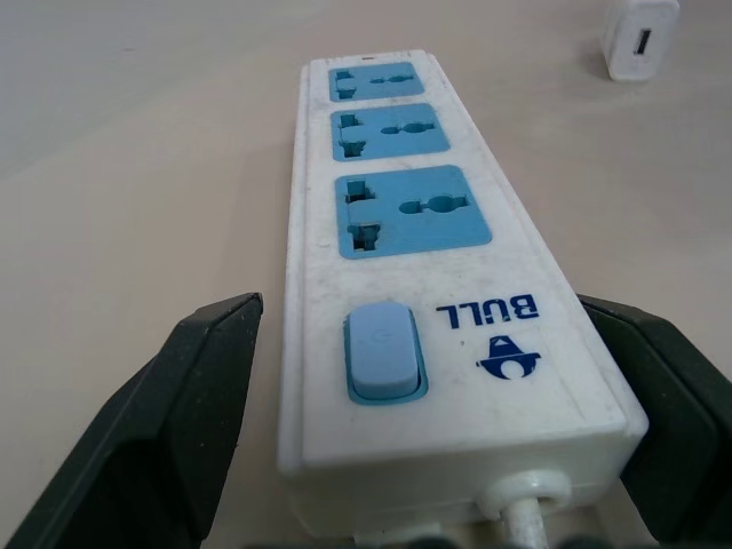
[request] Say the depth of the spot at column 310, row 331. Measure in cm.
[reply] 7.9 cm.
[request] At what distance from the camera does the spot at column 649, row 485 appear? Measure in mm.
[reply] 69 mm.
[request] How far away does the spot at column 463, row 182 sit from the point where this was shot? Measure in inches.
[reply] 4.3 in.
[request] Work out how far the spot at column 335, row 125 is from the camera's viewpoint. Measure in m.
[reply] 0.135 m.
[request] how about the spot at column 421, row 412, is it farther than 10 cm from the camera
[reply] Nope.
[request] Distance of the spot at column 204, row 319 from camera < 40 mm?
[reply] Nope.
